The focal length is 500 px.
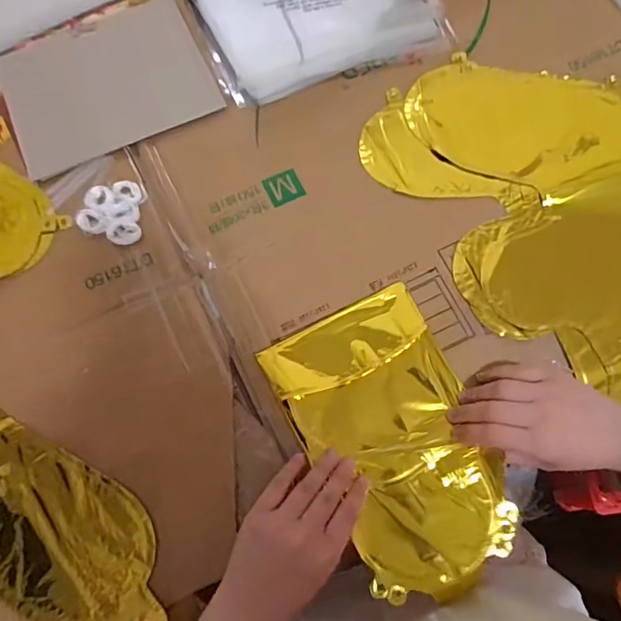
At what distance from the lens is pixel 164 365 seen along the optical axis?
0.450 m

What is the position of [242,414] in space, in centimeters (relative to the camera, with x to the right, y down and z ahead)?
(-5.7, 9.0, 43.2)

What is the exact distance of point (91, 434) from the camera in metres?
0.430

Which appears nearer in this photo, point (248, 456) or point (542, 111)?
point (248, 456)

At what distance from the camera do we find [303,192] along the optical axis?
494mm

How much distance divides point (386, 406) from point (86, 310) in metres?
0.280

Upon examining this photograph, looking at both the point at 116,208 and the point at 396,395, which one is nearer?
the point at 396,395

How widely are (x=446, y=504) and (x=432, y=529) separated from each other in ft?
0.075

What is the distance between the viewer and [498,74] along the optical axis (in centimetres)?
51.8

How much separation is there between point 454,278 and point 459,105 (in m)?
0.184

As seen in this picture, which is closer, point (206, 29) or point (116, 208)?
point (116, 208)

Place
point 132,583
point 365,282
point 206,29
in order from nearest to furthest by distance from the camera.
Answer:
point 132,583 < point 365,282 < point 206,29

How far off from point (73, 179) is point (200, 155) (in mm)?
124

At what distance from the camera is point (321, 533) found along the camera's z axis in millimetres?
358

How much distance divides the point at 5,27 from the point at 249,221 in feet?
1.201

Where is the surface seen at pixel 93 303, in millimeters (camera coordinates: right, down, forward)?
(-193, -5, 471)

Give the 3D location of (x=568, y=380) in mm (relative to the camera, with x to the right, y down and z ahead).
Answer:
(203, 55, 378)

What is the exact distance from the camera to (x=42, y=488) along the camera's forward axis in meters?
0.422

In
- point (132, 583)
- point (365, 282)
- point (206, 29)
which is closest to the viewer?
point (132, 583)

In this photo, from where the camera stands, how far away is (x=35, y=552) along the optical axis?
0.407 metres

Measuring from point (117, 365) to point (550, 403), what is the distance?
36.1cm

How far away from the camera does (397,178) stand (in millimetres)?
488

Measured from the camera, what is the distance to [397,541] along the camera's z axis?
38.1 cm
